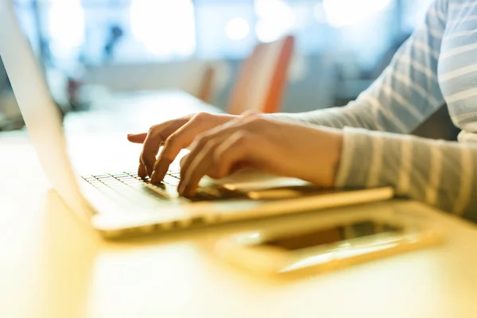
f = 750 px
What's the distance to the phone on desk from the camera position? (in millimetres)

451 mm

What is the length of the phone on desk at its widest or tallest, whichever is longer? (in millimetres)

134 mm

